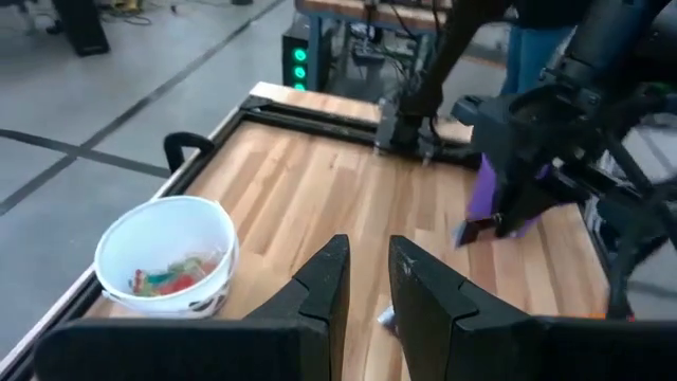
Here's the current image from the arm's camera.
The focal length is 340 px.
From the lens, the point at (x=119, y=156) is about 1.96 m away.
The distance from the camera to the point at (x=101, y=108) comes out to 2.30 m.
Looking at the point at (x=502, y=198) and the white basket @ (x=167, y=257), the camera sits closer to the point at (x=502, y=198).
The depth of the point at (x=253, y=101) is 0.81 m.
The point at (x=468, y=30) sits 0.47 m from the camera.
